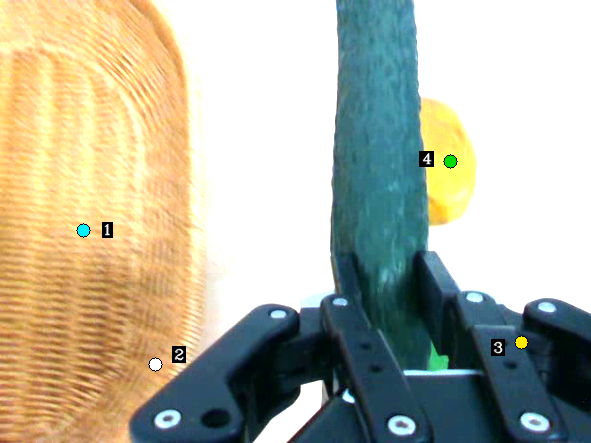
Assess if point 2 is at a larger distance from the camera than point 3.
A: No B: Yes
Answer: B: Yes
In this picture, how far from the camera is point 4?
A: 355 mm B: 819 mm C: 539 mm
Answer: A: 355 mm
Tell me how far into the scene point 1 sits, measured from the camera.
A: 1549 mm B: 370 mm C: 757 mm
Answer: B: 370 mm
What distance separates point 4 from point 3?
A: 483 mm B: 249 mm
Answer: B: 249 mm
